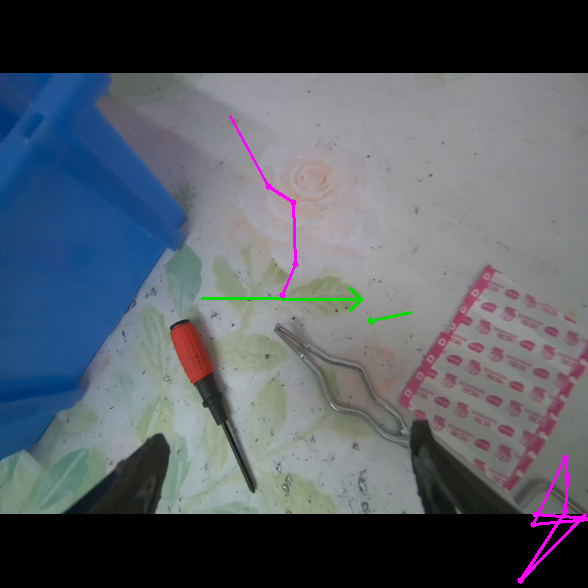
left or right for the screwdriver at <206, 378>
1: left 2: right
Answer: 1
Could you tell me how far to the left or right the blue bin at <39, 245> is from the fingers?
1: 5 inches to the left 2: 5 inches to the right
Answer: 1
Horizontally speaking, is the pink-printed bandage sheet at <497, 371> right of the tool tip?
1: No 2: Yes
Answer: 2
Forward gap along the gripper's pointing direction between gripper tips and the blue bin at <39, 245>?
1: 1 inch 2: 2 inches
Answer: 2
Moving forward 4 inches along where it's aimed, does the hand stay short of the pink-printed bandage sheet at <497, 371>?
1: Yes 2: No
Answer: 2
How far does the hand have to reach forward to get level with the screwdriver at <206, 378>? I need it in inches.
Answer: 3 inches
